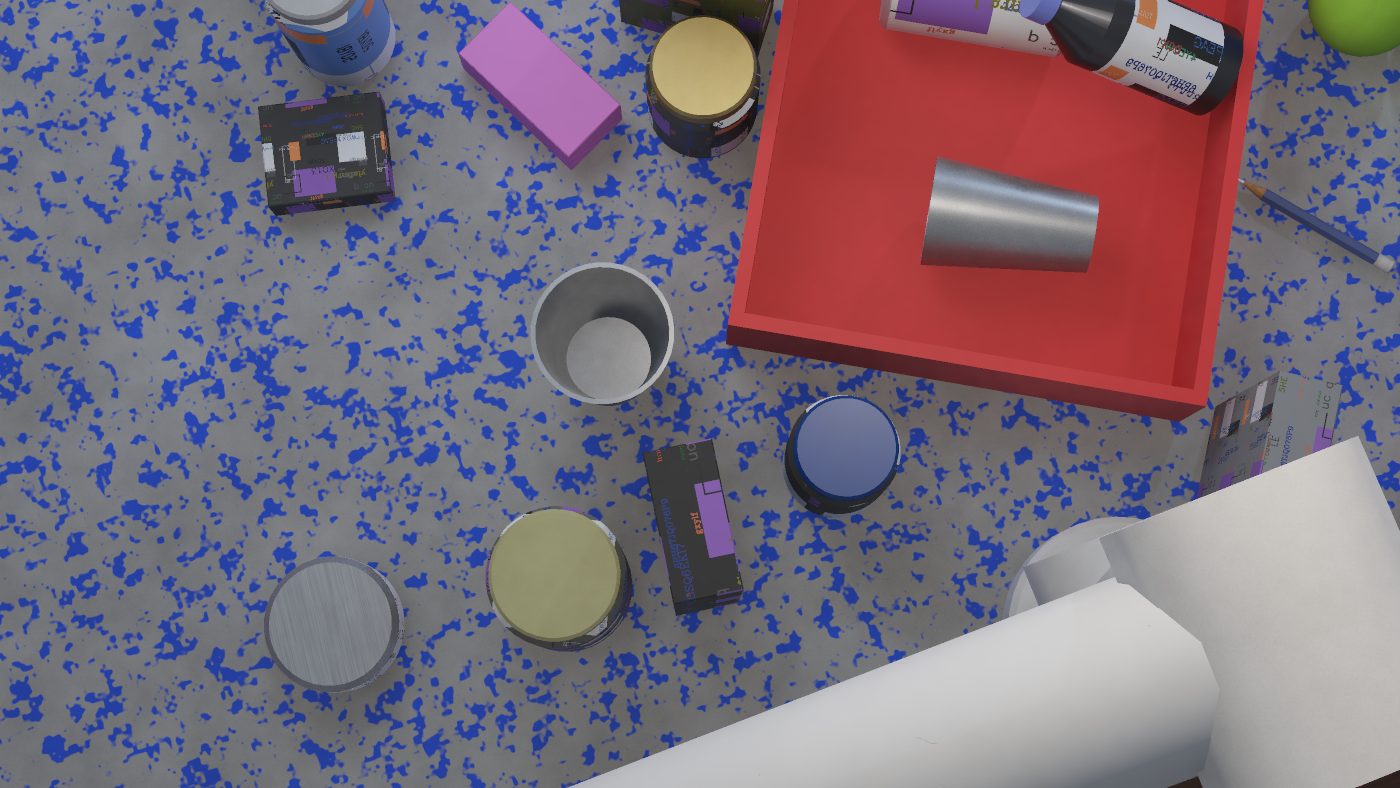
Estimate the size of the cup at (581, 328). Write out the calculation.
True span ~ 8.9 cm
Edges: (532, 319), (672, 347)
Span in the image = sqrt((672 - 532)**2 + (347 - 319)**2) = 143 px
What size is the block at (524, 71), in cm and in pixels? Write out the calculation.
True span ~ 10.5 cm
Edges: (481, 30), (599, 141)
Span in the image = sqrt((599 - 481)**2 + (141 - 30)**2) = 162 px
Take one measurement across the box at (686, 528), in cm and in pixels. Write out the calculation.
True span ~ 4.0 cm
Edges: (659, 534), (728, 519)
Span in the image = sqrt((728 - 659)**2 + (534 - 519)**2) = 71 px
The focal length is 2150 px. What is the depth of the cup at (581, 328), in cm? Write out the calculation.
Distance from the camera = focal length * true span / span in the image = 2150 * 8.9 / 143 = 133.8 cm
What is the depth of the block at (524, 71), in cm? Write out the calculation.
Distance from the camera = focal length * true span / span in the image = 2150 * 10.5 / 162 = 139.4 cm
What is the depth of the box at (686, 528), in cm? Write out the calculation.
Distance from the camera = focal length * true span / span in the image = 2150 * 4.0 / 71 = 121.1 cm
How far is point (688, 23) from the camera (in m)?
1.340
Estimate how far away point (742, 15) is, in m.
1.348
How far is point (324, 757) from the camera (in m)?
1.370
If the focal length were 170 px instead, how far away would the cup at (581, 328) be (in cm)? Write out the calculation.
Distance from the camera = focal length * true span / span in the image = 170 * 8.9 / 143 = 10.6 cm
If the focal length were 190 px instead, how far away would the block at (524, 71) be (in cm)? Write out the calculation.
Distance from the camera = focal length * true span / span in the image = 190 * 10.5 / 162 = 12.3 cm
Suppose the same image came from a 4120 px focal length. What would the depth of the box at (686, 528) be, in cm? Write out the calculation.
Distance from the camera = focal length * true span / span in the image = 4120 * 4.0 / 71 = 232.1 cm
